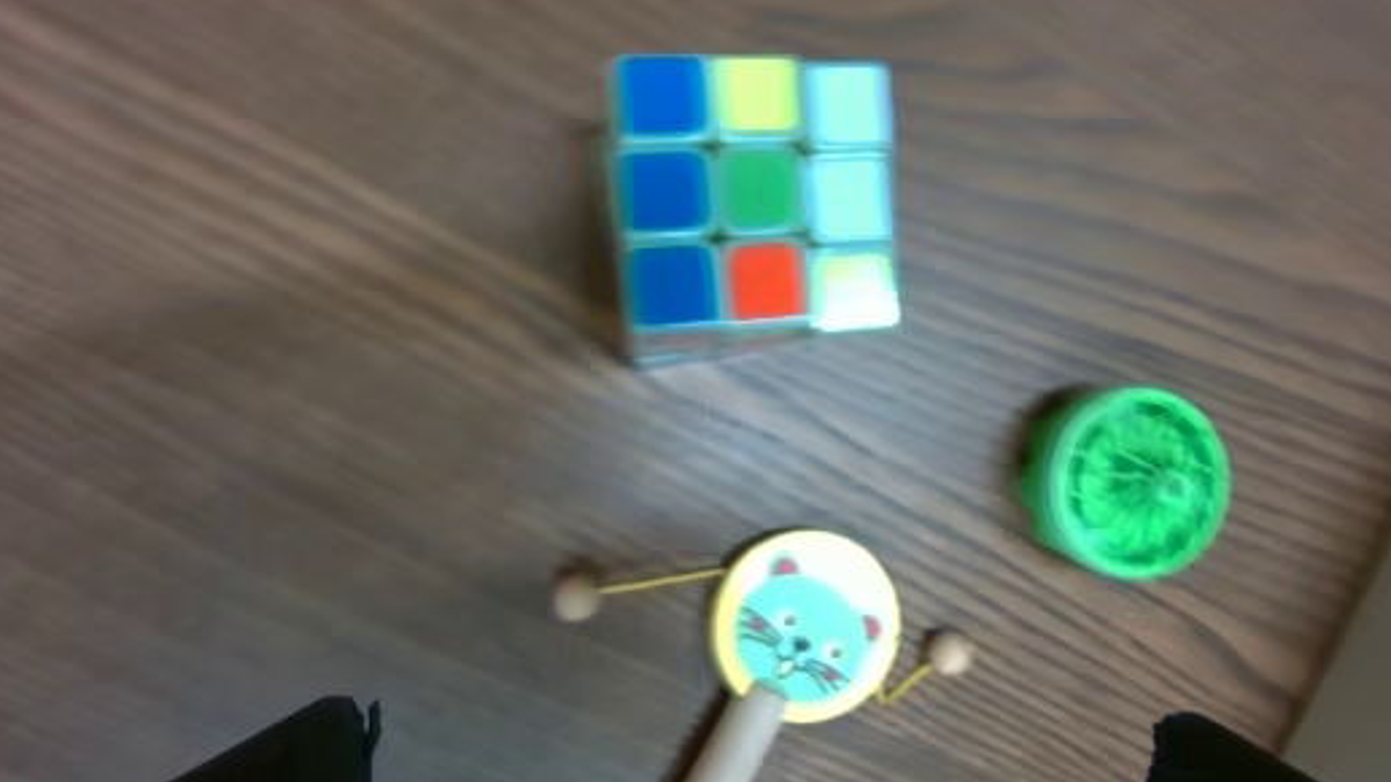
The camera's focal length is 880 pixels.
**Question:** Rotate the picture so its left edge becomes the top. Is the green round disc now above or below the cat-face rattle? Answer in JSON.
**Answer:** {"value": "below"}

**Question:** From this camera angle, which side of the green round disc should you search to find the cat-face rattle: right or left? Answer in JSON.
**Answer:** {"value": "left"}

**Question:** Sliding a ruler held flat across the picture from its bottom edge upward, which of the cat-face rattle or the green round disc does the ruler reach first? Answer in JSON.
**Answer:** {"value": "the cat-face rattle"}

